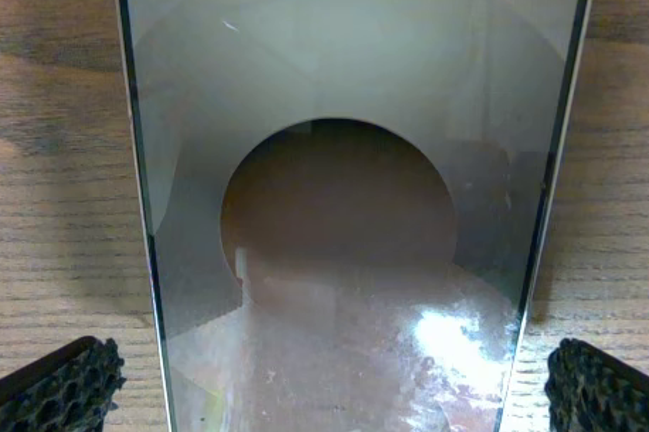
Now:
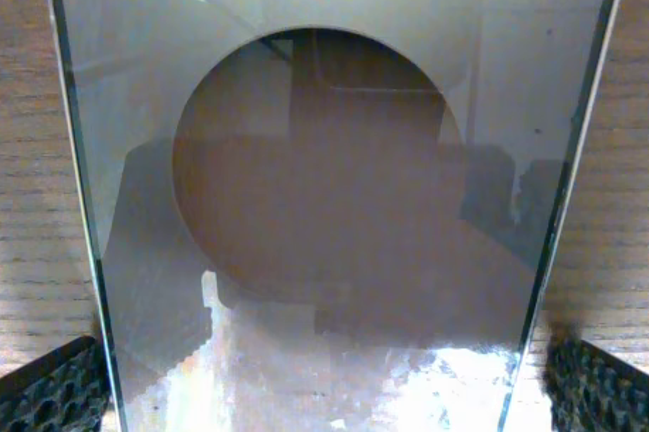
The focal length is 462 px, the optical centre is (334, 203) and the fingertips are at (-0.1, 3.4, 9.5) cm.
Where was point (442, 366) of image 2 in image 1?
[443, 384]
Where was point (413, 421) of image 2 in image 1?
[420, 431]
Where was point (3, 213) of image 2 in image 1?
[79, 257]
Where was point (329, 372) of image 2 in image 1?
[348, 389]
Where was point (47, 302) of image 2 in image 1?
[111, 329]
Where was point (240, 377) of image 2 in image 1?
[272, 393]
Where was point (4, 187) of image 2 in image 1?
[81, 236]
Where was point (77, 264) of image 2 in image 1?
[136, 298]
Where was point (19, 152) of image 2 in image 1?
[94, 208]
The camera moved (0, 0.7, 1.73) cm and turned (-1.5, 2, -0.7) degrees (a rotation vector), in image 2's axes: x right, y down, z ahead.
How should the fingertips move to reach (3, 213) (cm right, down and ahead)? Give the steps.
In image 1: (79, 257)
Lens distortion: small
Without the rotation = (79, 257) rotated by (1.5, -2, 0.7) degrees = (58, 242)
Disparity in x = 58 - 3 = 55 px
Pixels from centre = 58 - 334 = -276 px
Depth = (focal length * move right - pixels from centre * move ahead) / disparity = (462 * 0 - (-276) * 1.73) / 55 = (0 - (-477.48)) / 55 = 477.48 / 55 = 8.7 cm
Right of the camera = (x - centre x) * depth / focal length = (3 - 334) * 8.7 / 462 = -6.2 cm
Down from the camera = (y - centre y) * depth / focal length = (213 - 203) * 8.7 / 462 = 0.2 cm
From the fingertips = (right, down, depth) - fingertips = (-6.2, 0.2, 8.7) - (-0.1, 3.4, 9.5) = (-6.1, -3.2, -0.8) cm
Would the fingertips close on that exact spot? no
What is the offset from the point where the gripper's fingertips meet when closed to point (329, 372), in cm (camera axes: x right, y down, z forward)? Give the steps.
In image 1: (348, 389)
Lens distortion: small
Without the rotation = (348, 389) rotated by (1.5, -2, 0.7) degrees = (330, 375)
Disparity in y = 375 - 372 = 3 px, too small to triangulate
Estimated depth: about 9.6 cm
Right of the camera = (x - centre x) * depth / focal length = (329 - 334) * 9.6 / 462 = -0.1 cm
Down from the camera = (y - centre y) * depth / focal length = (372 - 203) * 9.6 / 462 = 3.5 cm
From the fingertips = (right, down, depth) - fingertips = (-0.1, 3.5, 9.6) - (-0.1, 3.4, 9.5) = (0.0, 0.1, 0.1) cm
Would the fingertips close on that exact spot? yes
